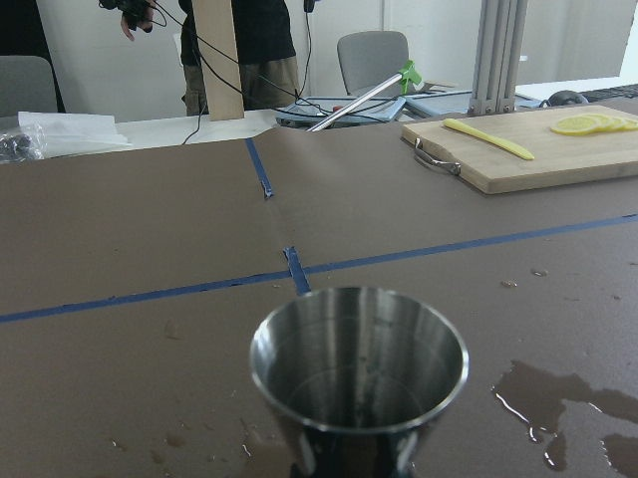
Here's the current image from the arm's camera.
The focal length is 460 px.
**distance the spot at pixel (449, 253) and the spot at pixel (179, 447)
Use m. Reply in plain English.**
Straight line: 0.244m.

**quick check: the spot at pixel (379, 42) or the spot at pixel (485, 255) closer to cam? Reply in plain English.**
Going with the spot at pixel (485, 255).

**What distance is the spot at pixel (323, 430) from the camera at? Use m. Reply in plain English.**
It's roughly 0.142m from the lens.

